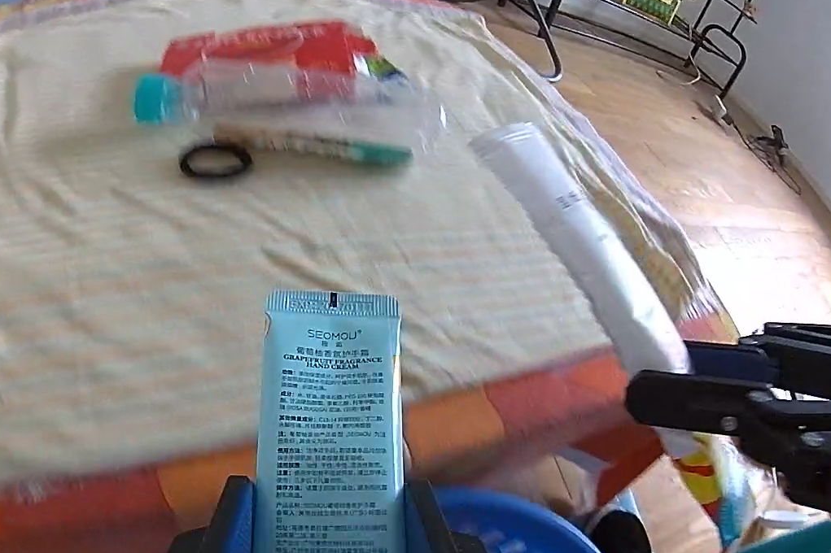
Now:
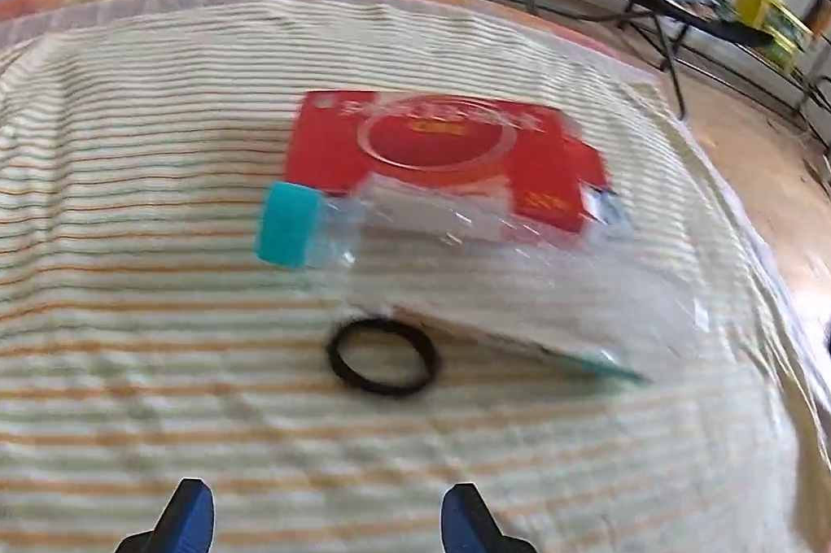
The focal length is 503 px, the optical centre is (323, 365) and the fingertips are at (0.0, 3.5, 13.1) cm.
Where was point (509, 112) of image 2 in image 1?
[306, 28]
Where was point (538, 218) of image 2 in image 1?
[317, 74]
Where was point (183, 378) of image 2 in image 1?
[92, 189]
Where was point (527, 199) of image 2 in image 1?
[309, 66]
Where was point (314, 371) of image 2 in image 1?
[171, 174]
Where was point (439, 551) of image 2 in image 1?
[258, 256]
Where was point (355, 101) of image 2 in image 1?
[202, 40]
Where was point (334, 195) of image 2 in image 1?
[176, 74]
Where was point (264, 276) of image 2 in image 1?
[142, 135]
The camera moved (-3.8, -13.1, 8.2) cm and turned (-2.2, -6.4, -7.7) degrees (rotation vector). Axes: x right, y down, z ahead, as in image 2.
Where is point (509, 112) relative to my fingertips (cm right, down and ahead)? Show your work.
Match in image 1: (306, 28)
Lens distortion: too large to triangulate
Estimated depth ≈ 21.2 cm
Right of the camera ≈ 9.1 cm
Down from the camera ≈ -12.4 cm
Offset = (right, down, depth) - fingertips = (9.1, -12.4, 21.2) - (0.0, 3.5, 13.1) = (9.1, -15.9, 8.1) cm
Between the fingers? no
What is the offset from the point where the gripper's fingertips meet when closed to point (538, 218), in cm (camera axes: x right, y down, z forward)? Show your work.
Match in image 1: (317, 74)
Lens distortion: too large to triangulate
Estimated depth ≈ 19.2 cm
Right of the camera ≈ 9.0 cm
Down from the camera ≈ -6.2 cm
Offset = (right, down, depth) - fingertips = (9.0, -6.2, 19.2) - (0.0, 3.5, 13.1) = (9.0, -9.7, 6.1) cm
Between the fingers? no
